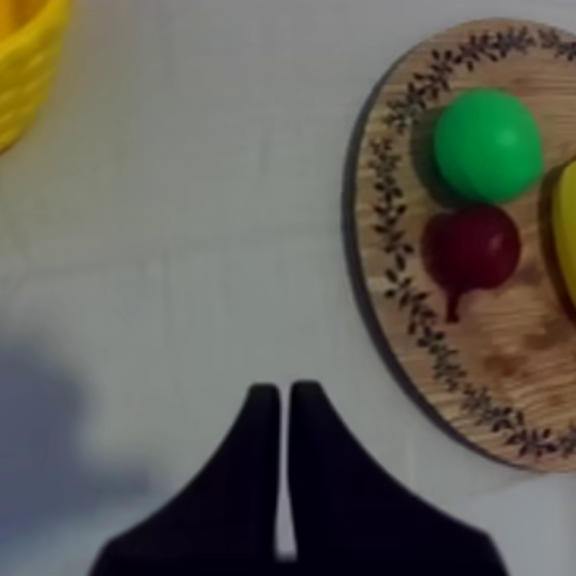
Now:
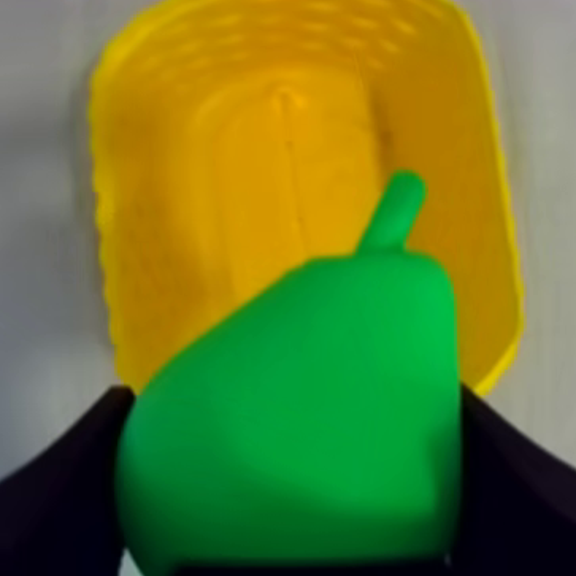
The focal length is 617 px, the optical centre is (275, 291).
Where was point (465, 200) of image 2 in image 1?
out of view
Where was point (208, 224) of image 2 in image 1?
out of view
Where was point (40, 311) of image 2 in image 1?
out of view
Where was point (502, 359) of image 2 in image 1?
[37, 8]
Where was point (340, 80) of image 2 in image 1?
out of view
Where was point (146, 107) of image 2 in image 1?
out of view
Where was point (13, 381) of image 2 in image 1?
out of view
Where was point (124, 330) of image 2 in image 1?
out of view
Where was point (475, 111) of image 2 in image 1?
out of view
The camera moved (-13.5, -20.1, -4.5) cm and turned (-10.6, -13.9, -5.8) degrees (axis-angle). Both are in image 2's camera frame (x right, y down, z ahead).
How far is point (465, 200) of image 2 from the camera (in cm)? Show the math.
Match in image 1: out of view, so can't triangulate
Estimated depth ≈ 30.3 cm
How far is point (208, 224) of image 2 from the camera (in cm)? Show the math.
Match in image 1: out of view, so can't triangulate
Estimated depth ≈ 37.7 cm
